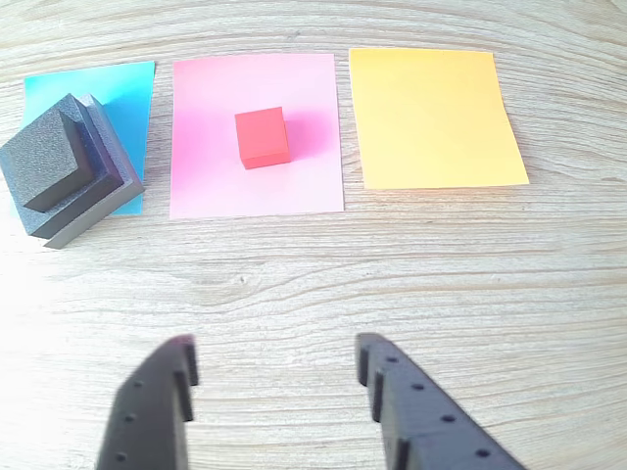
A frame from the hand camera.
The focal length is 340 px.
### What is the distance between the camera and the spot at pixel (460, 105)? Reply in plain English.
The distance between the lens and the spot at pixel (460, 105) is 35.3 cm.

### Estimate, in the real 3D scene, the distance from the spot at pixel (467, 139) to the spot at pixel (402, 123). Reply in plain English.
The distance from the spot at pixel (467, 139) to the spot at pixel (402, 123) is 6.7 cm.

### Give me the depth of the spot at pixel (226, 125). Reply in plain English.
As far as I can tell, the spot at pixel (226, 125) is 35.4 cm from the camera.

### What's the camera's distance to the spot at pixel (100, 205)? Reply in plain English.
The spot at pixel (100, 205) appears at a camera distance of 31.3 cm.

